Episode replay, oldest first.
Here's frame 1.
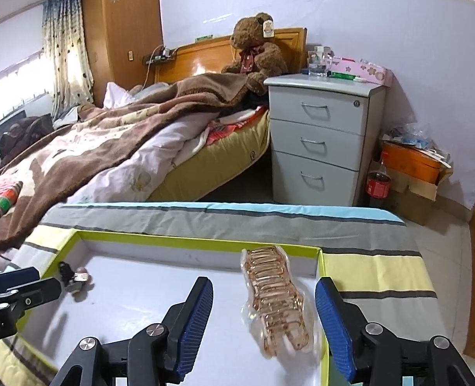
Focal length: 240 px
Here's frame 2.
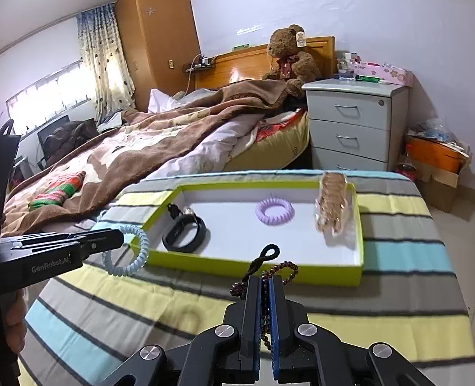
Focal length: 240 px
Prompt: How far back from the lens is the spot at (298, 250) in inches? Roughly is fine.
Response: 10 in

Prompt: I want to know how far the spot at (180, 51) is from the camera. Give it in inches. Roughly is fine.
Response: 80 in

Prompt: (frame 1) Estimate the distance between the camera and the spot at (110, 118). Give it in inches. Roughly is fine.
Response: 48 in

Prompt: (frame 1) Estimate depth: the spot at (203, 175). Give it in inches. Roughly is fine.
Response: 32 in

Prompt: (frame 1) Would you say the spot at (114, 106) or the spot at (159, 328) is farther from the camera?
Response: the spot at (114, 106)

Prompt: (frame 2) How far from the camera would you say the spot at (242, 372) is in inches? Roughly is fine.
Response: 2 in

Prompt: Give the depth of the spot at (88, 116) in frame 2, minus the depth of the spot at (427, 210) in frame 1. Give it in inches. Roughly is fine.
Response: 57 in

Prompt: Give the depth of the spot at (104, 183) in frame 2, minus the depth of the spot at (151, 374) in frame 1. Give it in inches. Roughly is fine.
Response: 26 in

